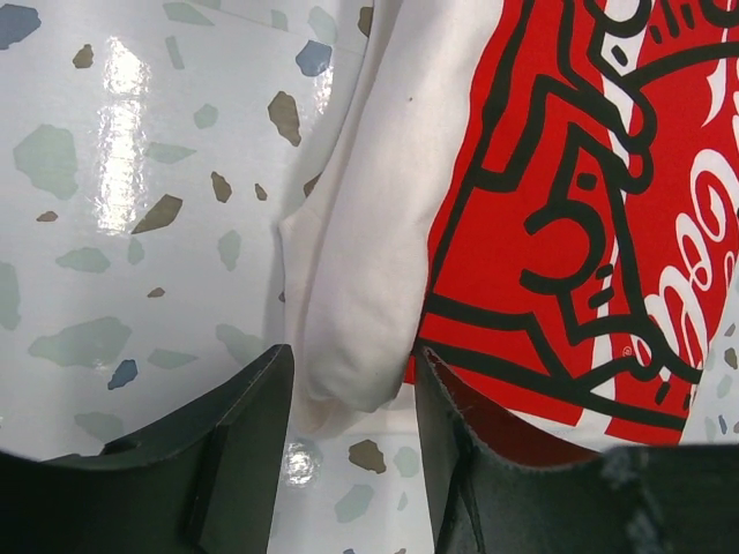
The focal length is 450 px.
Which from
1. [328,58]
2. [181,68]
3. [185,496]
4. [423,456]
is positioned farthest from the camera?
[328,58]

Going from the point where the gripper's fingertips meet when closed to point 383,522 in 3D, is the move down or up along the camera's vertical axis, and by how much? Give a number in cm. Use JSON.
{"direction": "down", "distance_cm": 8.1}

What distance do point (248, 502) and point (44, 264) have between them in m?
0.099

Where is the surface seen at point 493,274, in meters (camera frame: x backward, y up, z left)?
(-0.170, 0.002, -0.044)

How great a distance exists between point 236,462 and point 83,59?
0.131 metres

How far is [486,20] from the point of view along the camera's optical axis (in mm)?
137

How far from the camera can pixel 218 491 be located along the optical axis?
7.7 cm

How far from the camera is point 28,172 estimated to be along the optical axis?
0.133m

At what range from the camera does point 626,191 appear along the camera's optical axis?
0.180 meters

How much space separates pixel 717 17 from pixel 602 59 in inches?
3.04

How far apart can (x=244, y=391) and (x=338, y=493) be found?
104mm

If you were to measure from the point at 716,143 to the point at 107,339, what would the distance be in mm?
261

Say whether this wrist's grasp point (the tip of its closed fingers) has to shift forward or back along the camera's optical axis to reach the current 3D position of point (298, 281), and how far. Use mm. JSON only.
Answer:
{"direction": "forward", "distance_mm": 22}

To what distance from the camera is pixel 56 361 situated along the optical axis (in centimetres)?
13.9

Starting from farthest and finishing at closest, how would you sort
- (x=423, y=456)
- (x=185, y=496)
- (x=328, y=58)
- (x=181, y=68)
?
(x=328, y=58)
(x=181, y=68)
(x=423, y=456)
(x=185, y=496)

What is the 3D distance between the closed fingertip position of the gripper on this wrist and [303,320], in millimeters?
33

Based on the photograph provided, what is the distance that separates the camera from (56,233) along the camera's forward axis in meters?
0.137

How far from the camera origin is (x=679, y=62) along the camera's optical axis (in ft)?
0.648

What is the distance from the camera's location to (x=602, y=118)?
0.176 meters

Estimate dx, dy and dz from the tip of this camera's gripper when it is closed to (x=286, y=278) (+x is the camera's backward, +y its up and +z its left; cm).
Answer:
(-2.1, 2.5, 2.6)

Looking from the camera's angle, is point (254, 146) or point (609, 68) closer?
point (254, 146)

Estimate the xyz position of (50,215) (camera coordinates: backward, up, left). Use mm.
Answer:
(-136, 20, 100)

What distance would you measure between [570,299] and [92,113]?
0.185 m

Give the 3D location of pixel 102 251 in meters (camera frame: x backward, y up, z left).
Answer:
(-0.143, 0.009, 0.088)

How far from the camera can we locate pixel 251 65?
15.9 cm

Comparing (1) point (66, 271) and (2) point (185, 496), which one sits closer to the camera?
(2) point (185, 496)

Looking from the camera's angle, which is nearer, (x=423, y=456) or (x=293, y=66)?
(x=423, y=456)
